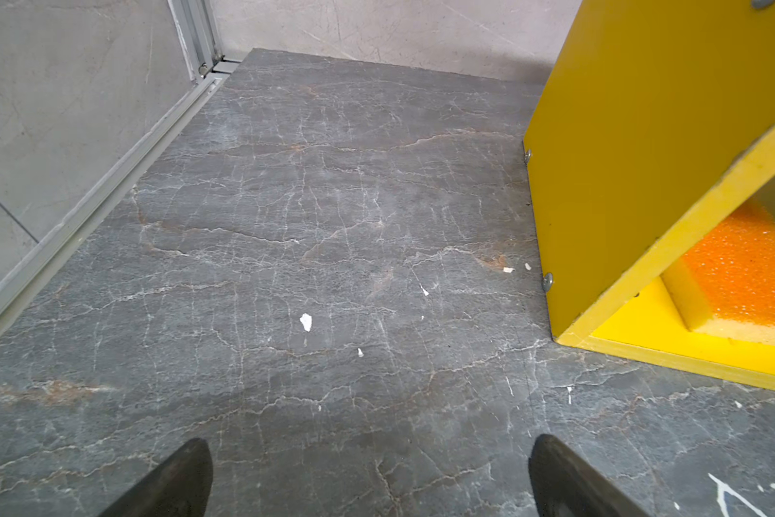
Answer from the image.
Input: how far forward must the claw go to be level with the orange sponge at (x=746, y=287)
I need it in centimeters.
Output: about 8.6 cm
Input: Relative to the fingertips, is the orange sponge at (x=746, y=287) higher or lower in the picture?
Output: higher
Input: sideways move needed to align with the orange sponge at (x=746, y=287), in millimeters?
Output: 197 mm right
